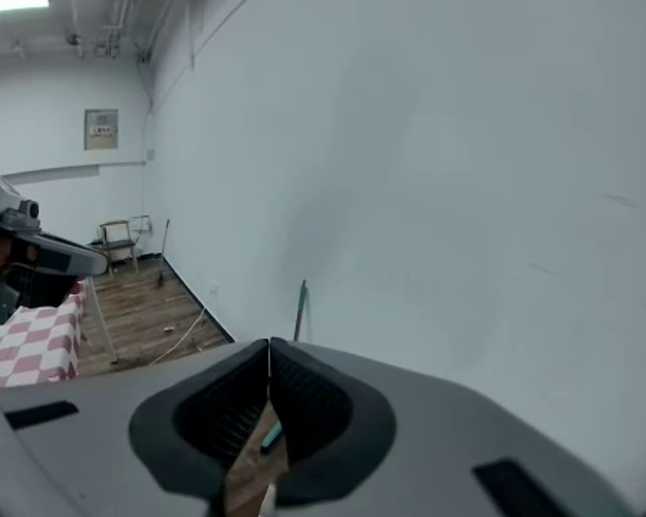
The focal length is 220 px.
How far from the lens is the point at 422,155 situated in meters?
0.483

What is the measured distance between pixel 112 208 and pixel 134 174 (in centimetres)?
56.7

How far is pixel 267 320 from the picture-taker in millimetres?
1038

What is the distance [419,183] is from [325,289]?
44.7 cm

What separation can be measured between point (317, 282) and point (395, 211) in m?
0.361

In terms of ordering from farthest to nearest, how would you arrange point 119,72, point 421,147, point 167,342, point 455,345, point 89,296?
point 119,72 > point 167,342 > point 89,296 > point 455,345 > point 421,147

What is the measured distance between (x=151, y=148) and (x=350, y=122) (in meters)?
2.847

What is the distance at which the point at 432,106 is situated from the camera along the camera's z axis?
0.432 metres

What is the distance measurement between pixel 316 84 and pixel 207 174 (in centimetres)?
91.9

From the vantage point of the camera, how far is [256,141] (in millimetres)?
823

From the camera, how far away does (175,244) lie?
1925 mm

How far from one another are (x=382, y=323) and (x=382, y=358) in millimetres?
120

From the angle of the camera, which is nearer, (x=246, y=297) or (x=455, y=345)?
(x=455, y=345)

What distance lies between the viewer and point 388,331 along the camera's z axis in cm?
64.0

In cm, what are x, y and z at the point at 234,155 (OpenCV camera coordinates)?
(-42.7, -51.6, 94.6)

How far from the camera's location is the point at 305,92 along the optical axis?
2.040 feet

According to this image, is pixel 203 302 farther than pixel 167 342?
Yes

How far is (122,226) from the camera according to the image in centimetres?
206.4

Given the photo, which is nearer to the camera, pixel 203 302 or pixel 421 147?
pixel 421 147

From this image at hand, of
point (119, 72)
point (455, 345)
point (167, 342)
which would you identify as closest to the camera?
point (455, 345)

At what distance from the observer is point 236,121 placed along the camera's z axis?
87.9 centimetres

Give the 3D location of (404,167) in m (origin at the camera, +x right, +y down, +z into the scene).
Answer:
(0.209, -0.221, 0.516)

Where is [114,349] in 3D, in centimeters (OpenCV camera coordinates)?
(-133.2, 66.5, 98.3)
